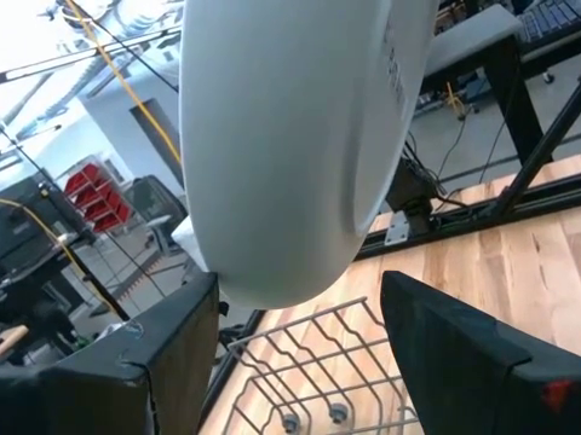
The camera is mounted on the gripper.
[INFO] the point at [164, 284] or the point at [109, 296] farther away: The point at [164, 284].
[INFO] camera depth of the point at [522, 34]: 108.1 cm.
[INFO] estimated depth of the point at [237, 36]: 8.7 cm.
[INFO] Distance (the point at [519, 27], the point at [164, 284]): 348.2 cm.
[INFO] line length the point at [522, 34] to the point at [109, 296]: 302.4 cm.
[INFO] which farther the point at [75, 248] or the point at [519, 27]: The point at [75, 248].
